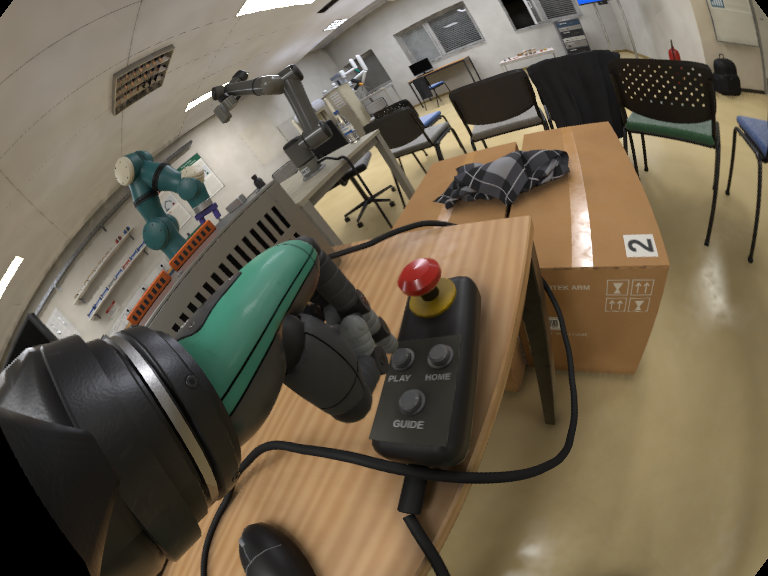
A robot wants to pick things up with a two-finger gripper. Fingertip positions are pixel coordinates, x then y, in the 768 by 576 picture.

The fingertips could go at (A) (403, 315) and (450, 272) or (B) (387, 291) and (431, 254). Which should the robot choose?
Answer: A

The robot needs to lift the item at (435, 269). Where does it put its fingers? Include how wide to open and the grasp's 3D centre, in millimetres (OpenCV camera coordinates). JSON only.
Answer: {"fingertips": [[402, 315], [461, 277]], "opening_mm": 57, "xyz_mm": [39, 7, 228]}

